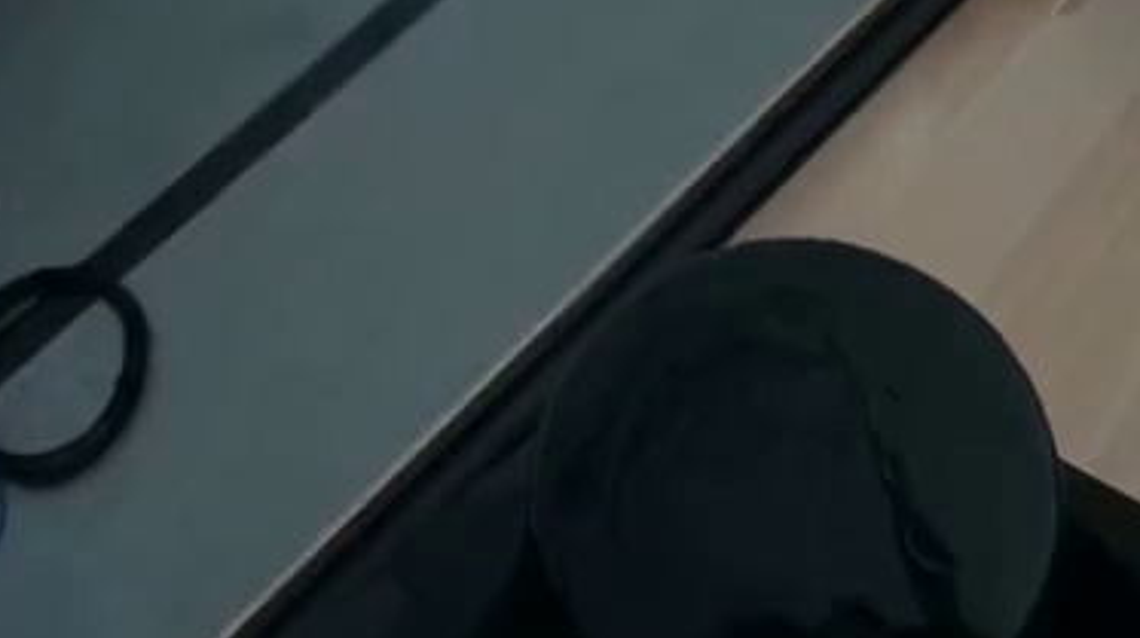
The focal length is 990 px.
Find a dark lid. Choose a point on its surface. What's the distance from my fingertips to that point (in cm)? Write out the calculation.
Where the fingertips would meet: at (807, 503), depth ~ 11.0 cm
Dark lid: at (793, 477), depth ~ 7.8 cm
Forward = object depth - fingertip depth = 7.8 - 11.0 = -3.2 cm
Right of the fingertips ~ -0.4 cm
Down from the fingertips ~ -0.7 cm
Total distance = sqrt(forward**2 + right**2 + down**2) = sqrt((-3.2)**2 + (-0.4)**2 + (-0.7)**2) = 3.3 cm
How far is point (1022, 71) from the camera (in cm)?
40.3
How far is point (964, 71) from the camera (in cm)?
40.5
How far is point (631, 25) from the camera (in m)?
1.461
